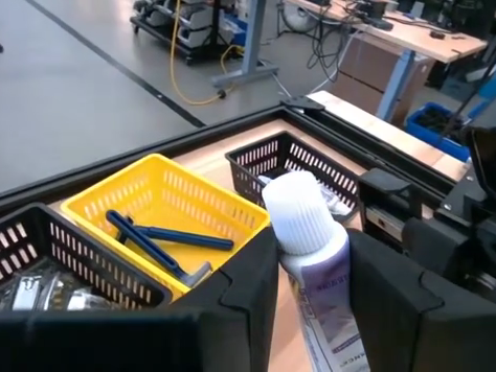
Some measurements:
Operator: Quick check: width of the white cap at (302, 222)? I need it in centimetres.
Robot: Roughly 1.6 centimeters.
Operator: From this vantage point, how far off is the yellow bin at (154, 192)? I need it in centimetres.
Robot: Roughly 37.2 centimeters.
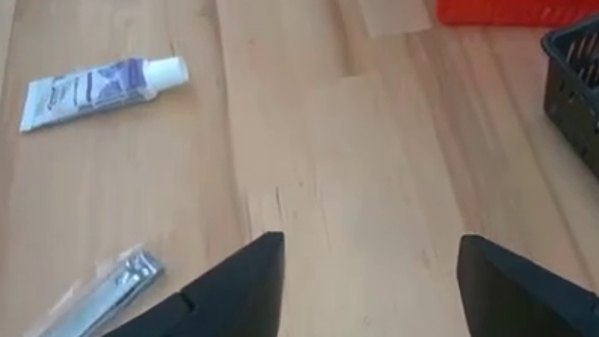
Operator: Quick check: width of the tube at (95, 89)? I need it in centimetres.
Robot: Roughly 2.6 centimeters.
Operator: From this vantage point, how far off is the ribbed white cap at (166, 71)? I need it in centimetres.
Robot: Roughly 28.2 centimeters.
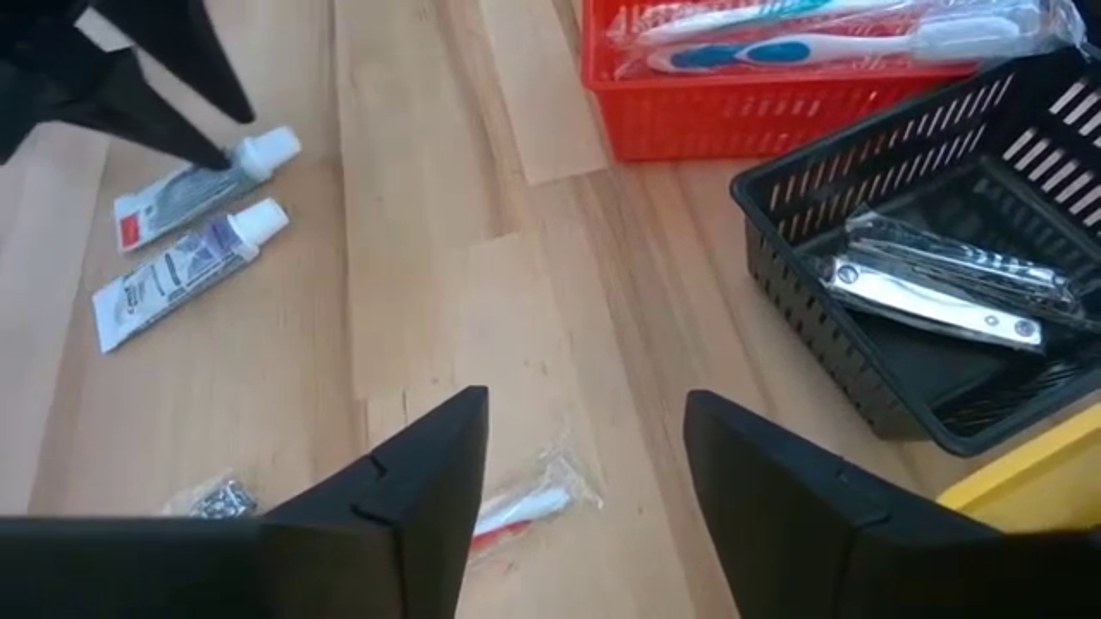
Operator: Quick check: width of the white-capped tube at (212, 251)? I need it in centimetres.
Robot: Roughly 2.5 centimeters.
Operator: From this vantage point, how far off is the white cap at (262, 220)? I need it in centimetres.
Robot: Roughly 26.3 centimeters.
